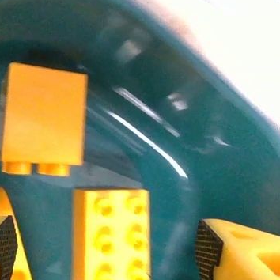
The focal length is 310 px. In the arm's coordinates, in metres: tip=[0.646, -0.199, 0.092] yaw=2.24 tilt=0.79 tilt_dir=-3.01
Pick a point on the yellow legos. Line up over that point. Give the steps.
Yellow legos: at (42, 121)
Where the gripper would land: (46, 214)
Gap right in the image ~ -0.012 m
Gap up in the image ~ 0.039 m
Image right, in the arm's axes = (cos(yaw), sin(yaw)) = (cos(2.24), sin(2.24)) = (-0.620, 0.784)
Image up, in the arm's axes = (-sin(yaw), cos(yaw)) = (-0.784, -0.620)
Move = gap right * image right + gap up * image up = -0.012 * (-0.620, 0.784) + 0.039 * (-0.784, -0.620) = (-0.023, -0.034) m
New position = tip + move = (0.646, -0.199) + (-0.023, -0.034) = (0.623, -0.233) m
Distance to move = sqrt((-0.023)**2 + (-0.034)**2) = 0.041 m
Lined up already (within 0.02 m)? 0.041 >= 0.02, so no
